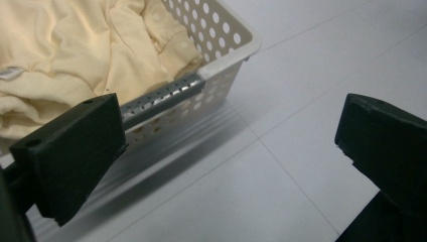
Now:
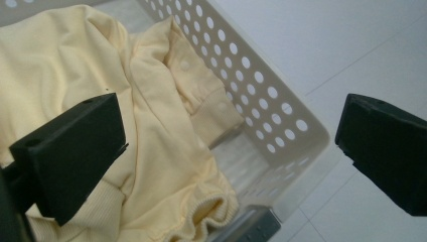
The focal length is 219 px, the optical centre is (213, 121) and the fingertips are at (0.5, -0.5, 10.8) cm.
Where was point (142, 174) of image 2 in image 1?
[112, 83]
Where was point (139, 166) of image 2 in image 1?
[110, 77]
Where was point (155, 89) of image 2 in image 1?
[129, 28]
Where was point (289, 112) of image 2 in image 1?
[228, 30]
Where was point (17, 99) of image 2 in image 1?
[16, 33]
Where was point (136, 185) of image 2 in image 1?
[106, 89]
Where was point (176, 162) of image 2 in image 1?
[141, 78]
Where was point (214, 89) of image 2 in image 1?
[177, 31]
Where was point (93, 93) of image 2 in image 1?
[77, 28]
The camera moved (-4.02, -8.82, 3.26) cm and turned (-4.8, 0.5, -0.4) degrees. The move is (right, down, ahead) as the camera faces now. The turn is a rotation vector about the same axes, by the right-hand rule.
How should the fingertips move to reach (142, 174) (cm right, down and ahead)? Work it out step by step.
Same point in image 1: (112, 83)
Lens distortion: small
With the camera's turn undone = (112, 83) rotated by (4.8, -0.5, 0.4) degrees = (108, 63)
Parallax in y = 63 − 174 = -111 px
Pixels from centre = 63 − 121 = -58 px
Depth = (focal length × move down − pixels from centre × move ahead) / parallax = (219 × (-8.82) − (-58) × 3.26) / (-111) = (-1931.58 − (-189.08)) / (-111) = -1742.5 / (-111) = 15.7 cm
Right of the camera = (x − centre x) × depth / focal length = (142 − 213) × 15.7 / 219 = -5.1 cm
Down from the camera = (y − centre y) × depth / focal length = (174 − 121) × 15.7 / 219 = 3.8 cm
From the fingertips = (right, down, depth) − fingertips = (-5.1, 3.8, 15.7) − (0.5, -0.5, 10.8) = (-5.6, 4.3, 4.9) cm
Between the fingers? no
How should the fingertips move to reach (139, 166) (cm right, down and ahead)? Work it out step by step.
Same point in image 1: (110, 77)
Lens distortion: small
With the camera's turn undone = (110, 77) rotated by (4.8, -0.5, 0.4) degrees = (106, 57)
Parallax in y = 57 − 166 = -109 px
Pixels from centre = 57 − 121 = -64 px
Depth = (focal length × move down − pixels from centre × move ahead) / parallax = (219 × (-8.82) − (-64) × 3.26) / (-109) = (-1931.58 − (-208.64)) / (-109) = -1722.94 / (-109) = 15.8 cm
Right of the camera = (x − centre x) × depth / focal length = (139 − 213) × 15.8 / 219 = -5.3 cm
Down from the camera = (y − centre y) × depth / focal length = (166 − 121) × 15.8 / 219 = 3.2 cm
From the fingertips = (right, down, depth) − fingertips = (-5.3, 3.2, 15.8) − (0.5, -0.5, 10.8) = (-5.8, 3.7, 5.0) cm
Between the fingers? no
